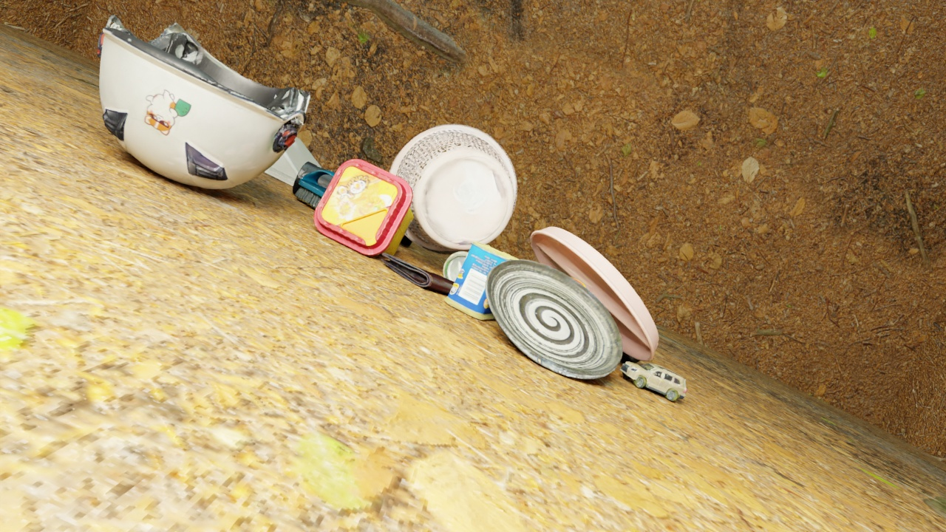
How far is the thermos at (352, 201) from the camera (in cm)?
129.7
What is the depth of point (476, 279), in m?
0.830
